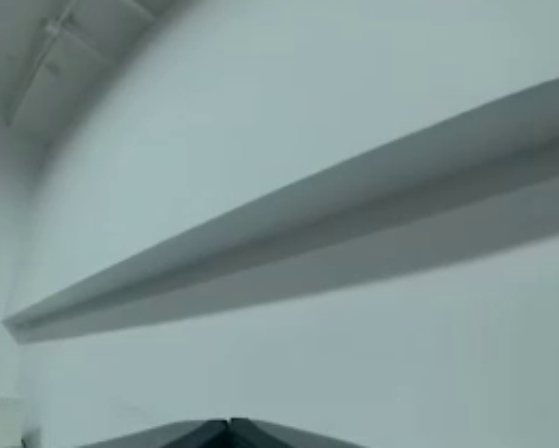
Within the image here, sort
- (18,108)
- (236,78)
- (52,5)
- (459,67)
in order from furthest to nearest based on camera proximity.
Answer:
(18,108)
(52,5)
(236,78)
(459,67)

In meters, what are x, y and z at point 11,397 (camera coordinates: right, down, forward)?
(-1.158, 0.749, 0.994)

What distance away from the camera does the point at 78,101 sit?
2141 millimetres

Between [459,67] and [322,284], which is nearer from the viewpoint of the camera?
[459,67]

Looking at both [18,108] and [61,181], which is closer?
[61,181]

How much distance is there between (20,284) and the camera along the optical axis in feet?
5.065

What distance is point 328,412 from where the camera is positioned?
51.9 centimetres

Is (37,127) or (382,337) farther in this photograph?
(37,127)

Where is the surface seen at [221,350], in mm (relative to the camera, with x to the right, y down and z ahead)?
(-131, 296, 708)

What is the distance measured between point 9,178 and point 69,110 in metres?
0.754

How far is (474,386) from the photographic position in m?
0.418

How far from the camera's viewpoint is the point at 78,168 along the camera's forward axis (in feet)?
4.883

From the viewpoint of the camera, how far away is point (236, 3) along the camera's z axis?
1.049 m

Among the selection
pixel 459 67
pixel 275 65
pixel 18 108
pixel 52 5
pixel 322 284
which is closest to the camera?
pixel 459 67

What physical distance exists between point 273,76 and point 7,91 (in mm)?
2774

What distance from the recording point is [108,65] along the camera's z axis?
186.1 cm

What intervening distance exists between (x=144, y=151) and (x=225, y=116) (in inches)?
15.28

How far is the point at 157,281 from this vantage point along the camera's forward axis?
3.143 ft

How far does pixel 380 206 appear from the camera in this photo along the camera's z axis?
63.2 centimetres

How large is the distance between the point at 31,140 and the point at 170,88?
2.208 m

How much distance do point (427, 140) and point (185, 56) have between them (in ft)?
3.275

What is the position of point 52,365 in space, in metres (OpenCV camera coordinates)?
(-1.090, 0.677, 1.233)

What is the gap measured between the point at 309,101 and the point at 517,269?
1.509ft
